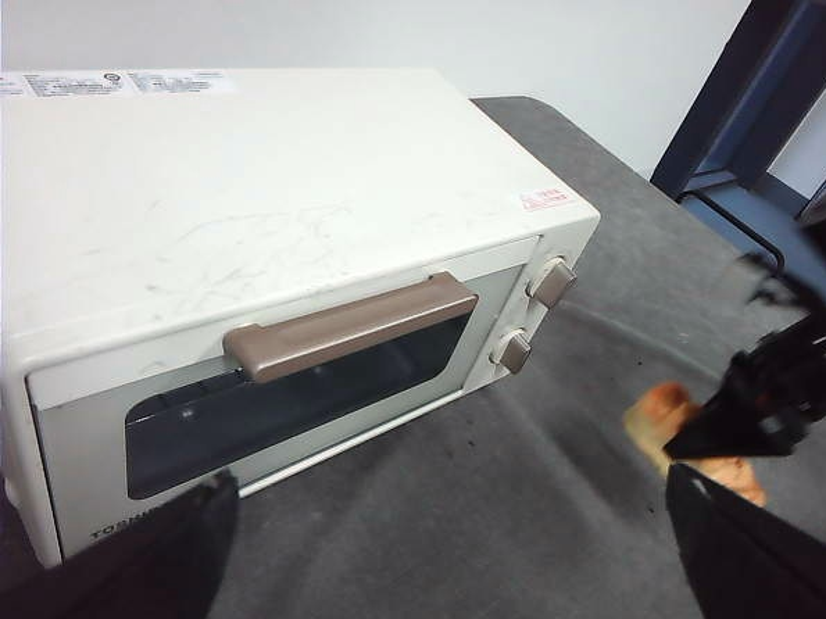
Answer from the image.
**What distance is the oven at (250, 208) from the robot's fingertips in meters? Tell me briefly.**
Around 0.242 m, I'd say.

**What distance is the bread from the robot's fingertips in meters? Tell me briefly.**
Around 0.359 m, I'd say.

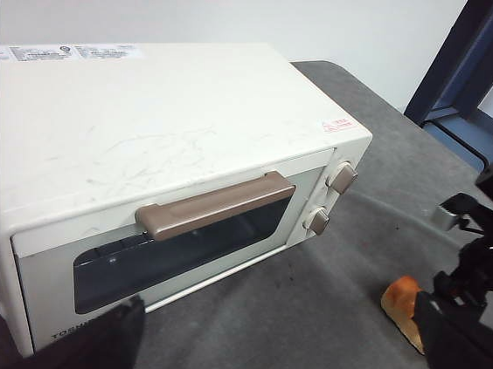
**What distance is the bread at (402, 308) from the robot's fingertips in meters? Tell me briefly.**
Around 0.433 m, I'd say.

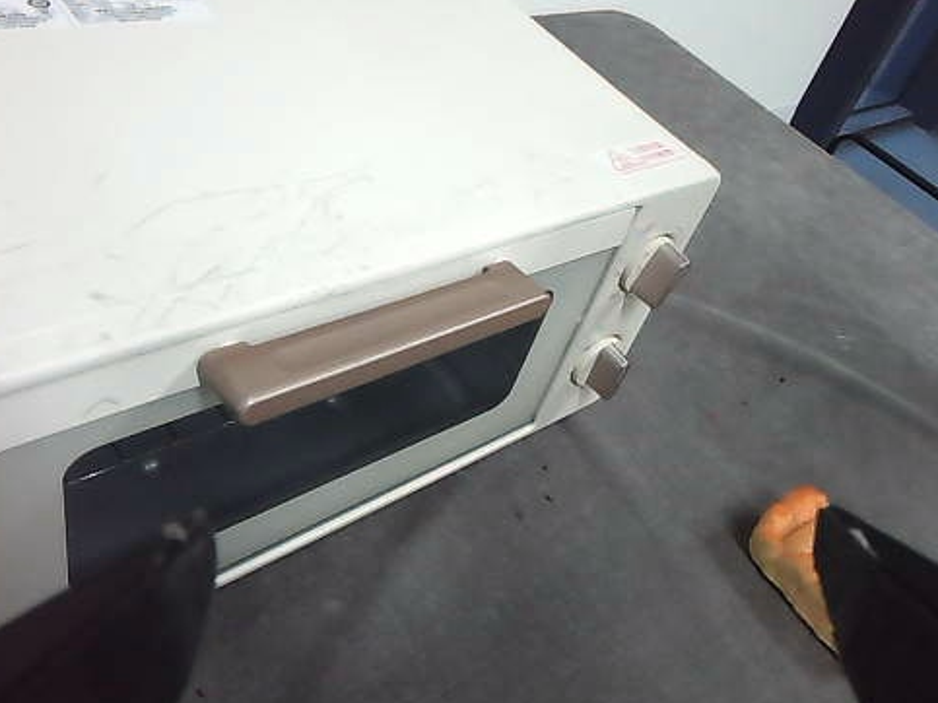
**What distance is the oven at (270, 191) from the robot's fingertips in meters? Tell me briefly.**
Around 0.237 m, I'd say.

